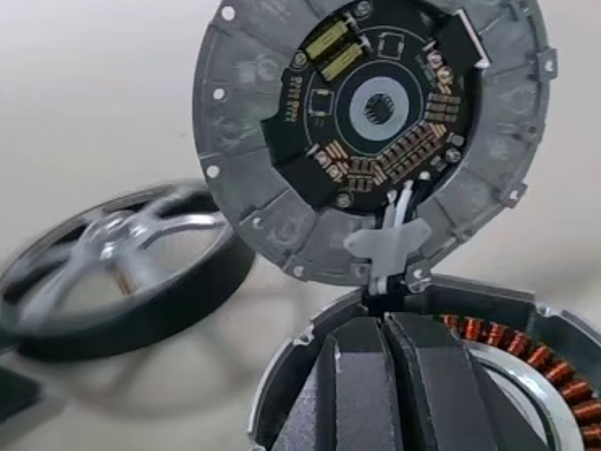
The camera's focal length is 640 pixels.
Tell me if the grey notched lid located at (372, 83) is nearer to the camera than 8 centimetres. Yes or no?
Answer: No
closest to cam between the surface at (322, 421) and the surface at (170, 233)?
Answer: It's the surface at (322, 421).
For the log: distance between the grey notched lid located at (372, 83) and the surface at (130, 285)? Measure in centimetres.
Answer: The distance is about 10.7 centimetres.
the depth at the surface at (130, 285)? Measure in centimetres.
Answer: Approximately 21.3 centimetres.
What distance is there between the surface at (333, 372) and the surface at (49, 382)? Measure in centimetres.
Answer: Best guess: 15.2 centimetres.
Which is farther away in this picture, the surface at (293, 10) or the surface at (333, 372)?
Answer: That's the surface at (293, 10).
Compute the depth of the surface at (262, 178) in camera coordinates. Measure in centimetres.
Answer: It's about 15.5 centimetres away.
